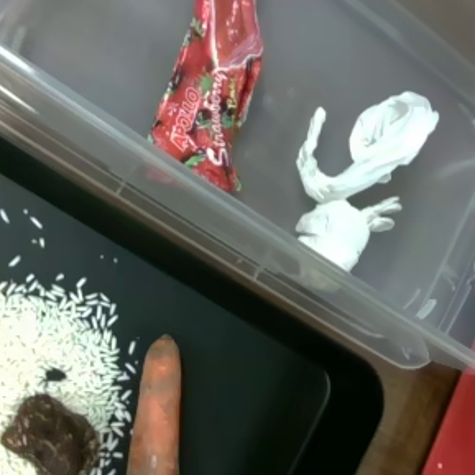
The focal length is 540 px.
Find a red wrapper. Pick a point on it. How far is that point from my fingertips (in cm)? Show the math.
Where the fingertips would meet: pixel (240, 442), depth ≈ 9.5 cm
Red wrapper: pixel (202, 109), depth ≈ 27.1 cm
Ahead = object depth - fingertip depth = 27.1 - 9.5 = 17.6 cm
Right of the fingertips ≈ -2.1 cm
Down from the fingertips ≈ -10.7 cm
Total distance = √(ahead² + right² + down²) = √(17.6² + (-2.1)² + (-10.7)²) = 20.7 cm
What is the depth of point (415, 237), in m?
0.322
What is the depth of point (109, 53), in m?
0.275
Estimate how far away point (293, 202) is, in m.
0.296
